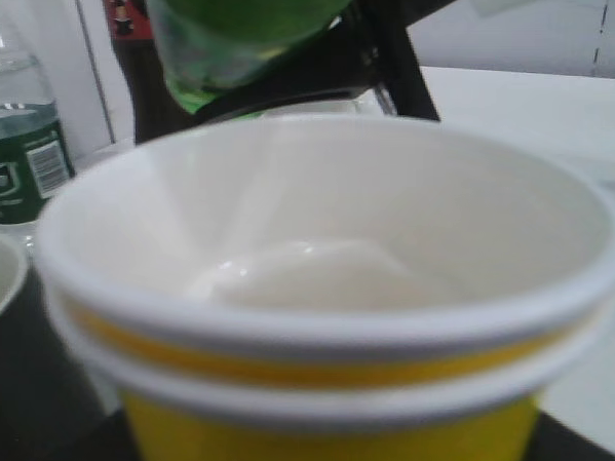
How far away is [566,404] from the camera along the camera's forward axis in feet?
0.628

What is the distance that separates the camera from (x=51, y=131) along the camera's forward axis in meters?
0.304

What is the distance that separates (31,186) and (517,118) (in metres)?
0.425

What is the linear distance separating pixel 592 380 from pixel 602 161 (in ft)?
0.846

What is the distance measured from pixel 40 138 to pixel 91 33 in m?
0.203

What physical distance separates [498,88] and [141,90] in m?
0.406

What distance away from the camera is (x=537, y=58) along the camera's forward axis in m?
0.645

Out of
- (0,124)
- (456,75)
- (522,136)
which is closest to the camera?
(0,124)

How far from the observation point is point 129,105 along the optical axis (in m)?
0.507

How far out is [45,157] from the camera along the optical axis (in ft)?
0.990

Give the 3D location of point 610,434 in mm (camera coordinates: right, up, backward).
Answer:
(107, -72, -179)

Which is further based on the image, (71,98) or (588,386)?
(71,98)

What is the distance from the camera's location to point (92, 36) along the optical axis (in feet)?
1.500

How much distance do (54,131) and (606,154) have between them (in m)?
0.407

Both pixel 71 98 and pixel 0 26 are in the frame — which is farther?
pixel 71 98

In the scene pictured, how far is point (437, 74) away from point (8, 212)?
523 mm

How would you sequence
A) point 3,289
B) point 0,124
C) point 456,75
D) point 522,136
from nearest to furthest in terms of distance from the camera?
point 3,289, point 0,124, point 522,136, point 456,75

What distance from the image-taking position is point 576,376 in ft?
0.662

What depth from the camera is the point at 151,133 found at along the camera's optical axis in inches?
15.01

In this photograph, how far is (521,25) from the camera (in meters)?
0.640

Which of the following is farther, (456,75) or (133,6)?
(456,75)

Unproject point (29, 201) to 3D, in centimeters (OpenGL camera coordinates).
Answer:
(-16.5, 1.7, -30.4)

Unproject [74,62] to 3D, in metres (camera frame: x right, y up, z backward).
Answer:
(-0.206, 0.149, -0.449)
